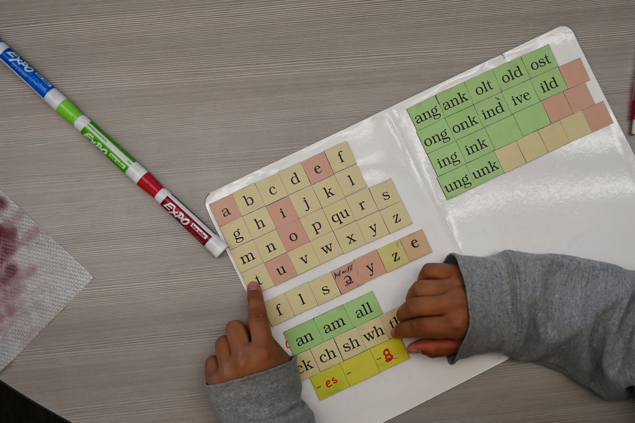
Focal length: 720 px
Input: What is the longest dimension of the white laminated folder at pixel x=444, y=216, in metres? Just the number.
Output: 0.406
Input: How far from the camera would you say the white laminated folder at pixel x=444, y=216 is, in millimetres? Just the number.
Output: 754
